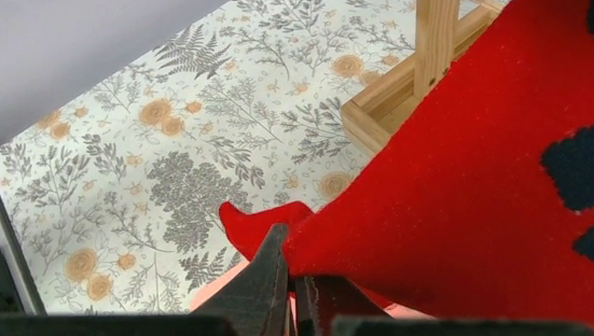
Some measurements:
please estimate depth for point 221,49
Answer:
67.8 centimetres.
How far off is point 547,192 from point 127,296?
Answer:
47.8 centimetres.
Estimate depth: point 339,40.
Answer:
64.3 centimetres.
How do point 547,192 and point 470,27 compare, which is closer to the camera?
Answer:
Point 547,192.
